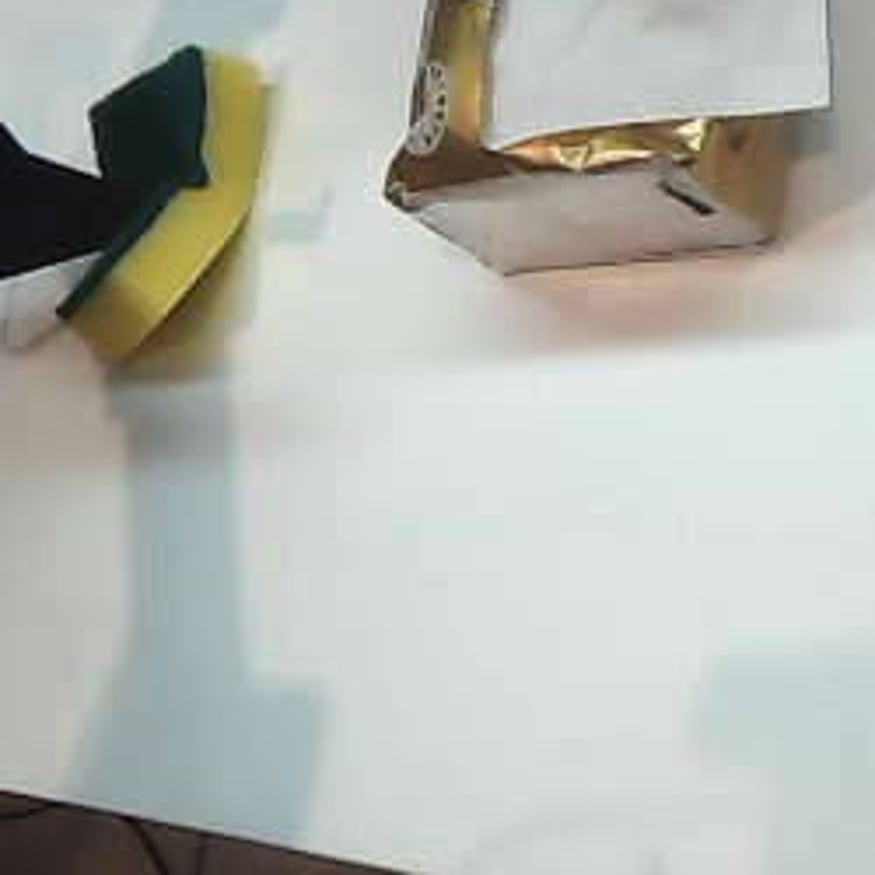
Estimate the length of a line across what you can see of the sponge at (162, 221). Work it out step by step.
Actual size ≈ 10.6 cm
Endpoints: (144, 336), (190, 46)
Apparent size = sqrt((190 - 144)^2 + (336 - 46)^2) = 294 px
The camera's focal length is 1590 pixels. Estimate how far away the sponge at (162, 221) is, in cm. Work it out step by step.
Depth = focal length * actual size / apparent size = 1590 * 10.6 / 294 = 57.3 cm
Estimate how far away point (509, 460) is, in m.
0.46
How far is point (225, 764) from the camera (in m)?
0.52
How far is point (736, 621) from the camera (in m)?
0.40
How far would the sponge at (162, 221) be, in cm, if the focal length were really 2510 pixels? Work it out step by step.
Depth = focal length * actual size / apparent size = 2510 * 10.6 / 294 = 90.5 cm
